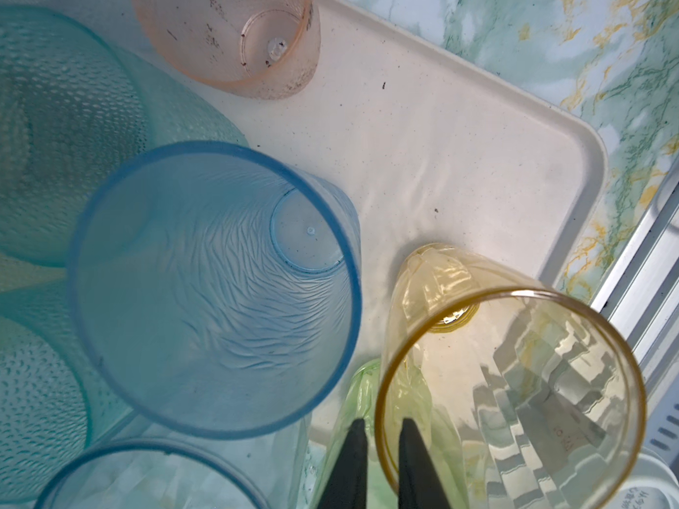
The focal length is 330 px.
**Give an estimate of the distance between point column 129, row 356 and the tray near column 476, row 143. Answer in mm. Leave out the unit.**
207

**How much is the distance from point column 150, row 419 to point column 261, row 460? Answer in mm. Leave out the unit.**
38

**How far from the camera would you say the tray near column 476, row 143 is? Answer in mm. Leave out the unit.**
207

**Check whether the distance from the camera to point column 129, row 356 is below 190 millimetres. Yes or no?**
Yes

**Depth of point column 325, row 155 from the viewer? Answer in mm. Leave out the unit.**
222

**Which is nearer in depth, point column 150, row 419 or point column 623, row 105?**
point column 150, row 419

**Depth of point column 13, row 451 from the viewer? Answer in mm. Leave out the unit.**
150

